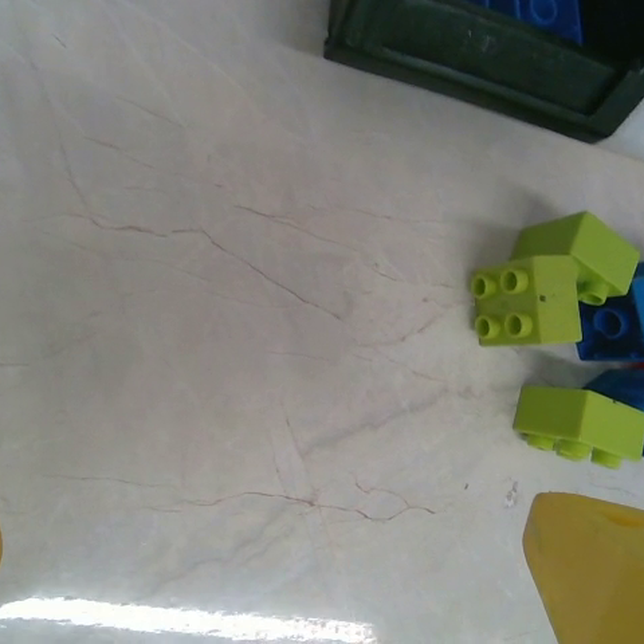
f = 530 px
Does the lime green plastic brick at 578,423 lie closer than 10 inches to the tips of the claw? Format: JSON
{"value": true}

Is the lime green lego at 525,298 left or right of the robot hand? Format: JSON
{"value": "right"}

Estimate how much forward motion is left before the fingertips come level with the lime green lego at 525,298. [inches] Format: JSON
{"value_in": 4.2}

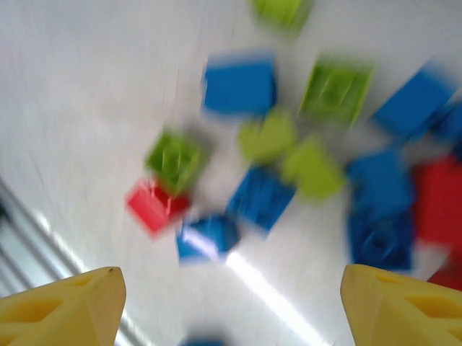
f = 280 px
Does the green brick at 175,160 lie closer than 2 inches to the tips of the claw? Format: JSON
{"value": false}

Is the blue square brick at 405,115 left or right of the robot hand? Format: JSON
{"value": "right"}

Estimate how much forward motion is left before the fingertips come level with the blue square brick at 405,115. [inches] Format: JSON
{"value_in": 2.8}

